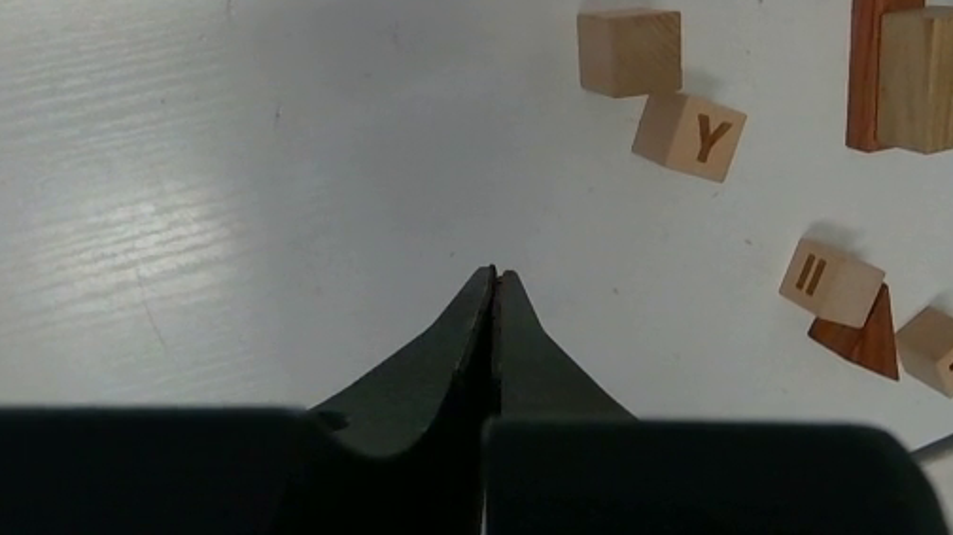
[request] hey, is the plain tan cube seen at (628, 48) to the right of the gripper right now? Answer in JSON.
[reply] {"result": true}
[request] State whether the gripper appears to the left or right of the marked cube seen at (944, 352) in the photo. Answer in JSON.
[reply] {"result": "left"}
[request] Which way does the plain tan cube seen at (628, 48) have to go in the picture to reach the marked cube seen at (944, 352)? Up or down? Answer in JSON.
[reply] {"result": "down"}
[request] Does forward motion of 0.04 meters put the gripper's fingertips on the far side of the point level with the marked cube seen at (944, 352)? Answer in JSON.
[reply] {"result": false}
